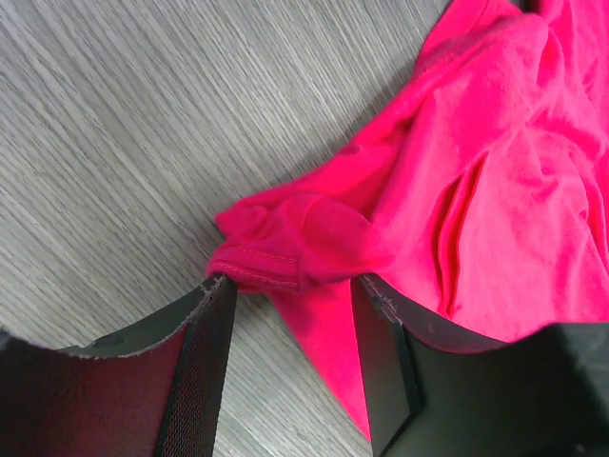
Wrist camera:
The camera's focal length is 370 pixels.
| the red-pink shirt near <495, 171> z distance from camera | 0.214 meters |
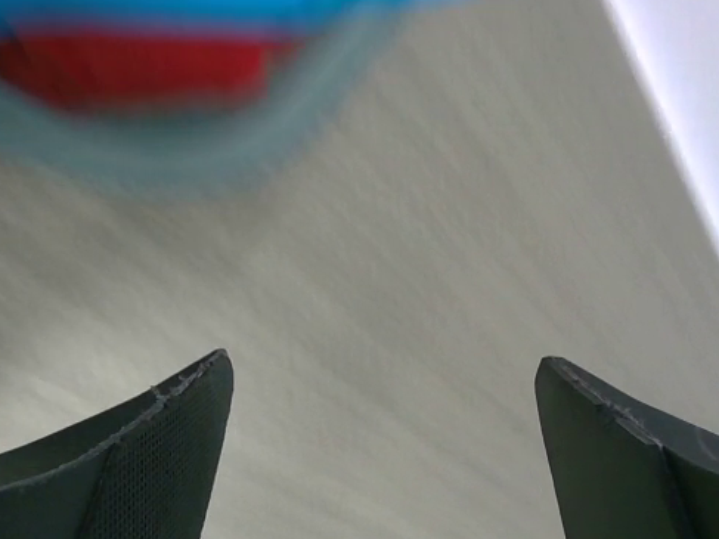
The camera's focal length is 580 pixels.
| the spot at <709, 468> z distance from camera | 0.071 meters |
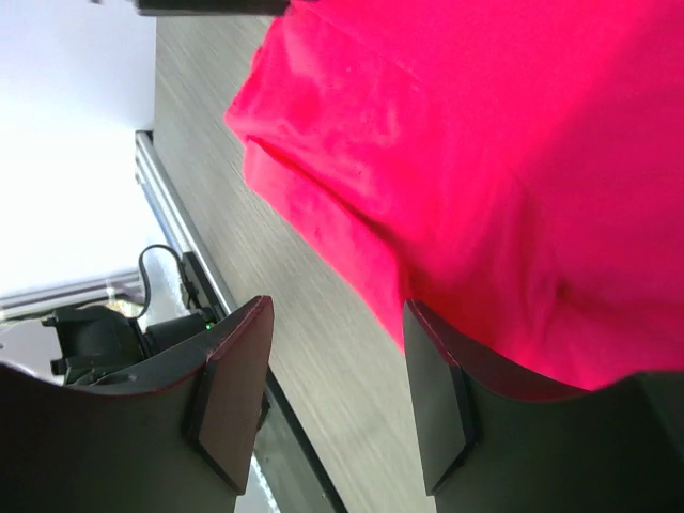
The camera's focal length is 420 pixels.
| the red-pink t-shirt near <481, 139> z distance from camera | 0.142 meters |
